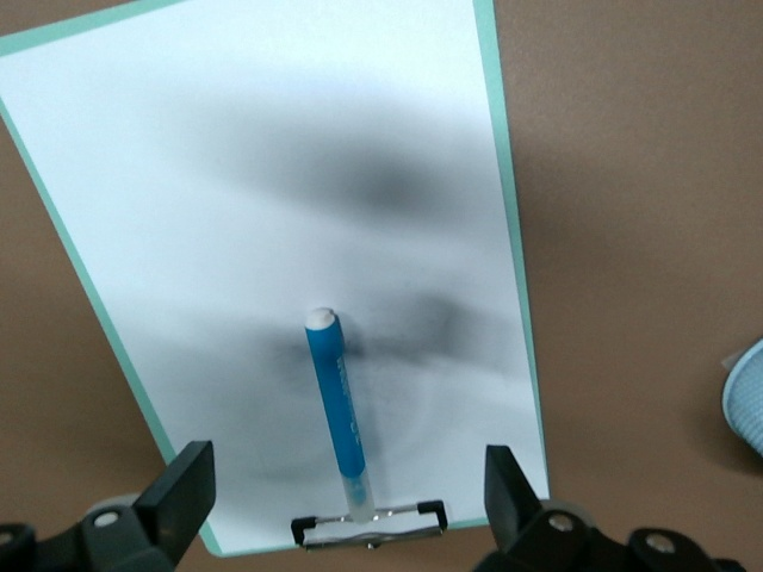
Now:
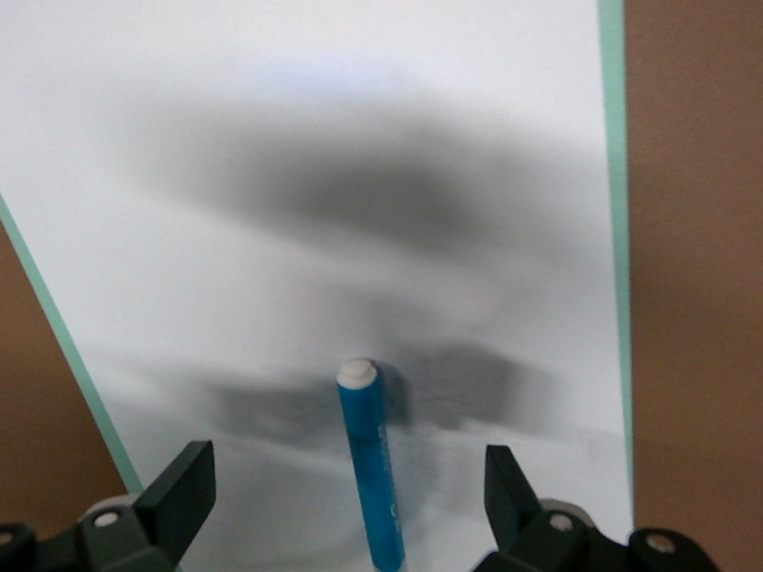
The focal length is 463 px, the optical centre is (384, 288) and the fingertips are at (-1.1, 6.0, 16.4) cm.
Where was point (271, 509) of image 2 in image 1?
[258, 430]
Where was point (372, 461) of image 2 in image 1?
[334, 387]
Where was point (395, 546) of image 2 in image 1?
[355, 456]
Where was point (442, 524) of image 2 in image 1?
[394, 441]
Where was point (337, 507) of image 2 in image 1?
[310, 427]
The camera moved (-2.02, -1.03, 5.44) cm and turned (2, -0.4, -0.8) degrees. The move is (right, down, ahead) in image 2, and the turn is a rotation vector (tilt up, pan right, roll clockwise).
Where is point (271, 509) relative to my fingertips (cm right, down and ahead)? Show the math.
Match in image 1: (258, 430)
Lens distortion: small
Corrected for the turn = (258, 430) rotated by (-2, 0.4, 0.8) degrees = (258, 446)
Parallax in y = 446 - 509 = -63 px
Pixels from centre = 446 - 288 = 158 px
Depth = (focal length · move down - pixels from centre · move ahead) / parallax = (463 · (-1.03) - 158 · 5.44) / (-63) = (-476.89 - 859.52) / (-63) = -1336.41 / (-63) = 21.2 cm
Right of the camera ≈ -5.3 cm
Down from the camera ≈ 10.3 cm
Offset = (right, down, depth) - fingertips = (-5.3, 10.3, 21.2) - (-1.1, 6.0, 16.4) = (-4.2, 4.3, 4.8) cm
If I closed now, would that point be between the fingertips? no
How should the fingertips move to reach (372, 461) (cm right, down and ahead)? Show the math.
Match in image 1: (334, 387)
Lens distortion: small
Corrected for the turn = (334, 387) rotated by (-2, 0.4, 0.8) degrees = (335, 403)
Parallax in y = 403 - 461 = -58 px
Pixels from centre = 403 - 288 = 115 px
Depth = (focal length · move down - pixels from centre · move ahead) / parallax = (463 · (-1.03) - 115 · 5.44) / (-58) = (-476.89 - 625.6) / (-58) = -1102.49 / (-58) = 19.0 cm
Right of the camera = (x - centre x) · depth / focal length = (372 - 384) · 19.0 / 463 = -0.5 cm
Down from the camera = (y - centre y) · depth / focal length = (461 - 288) · 19.0 / 463 = 7.1 cm
Offset = (right, down, depth) - fingertips = (-0.5, 7.1, 19.0) - (-1.1, 6.0, 16.4) = (0.6, 1.1, 2.6) cm
If I closed now, would that point be between the fingertips? no
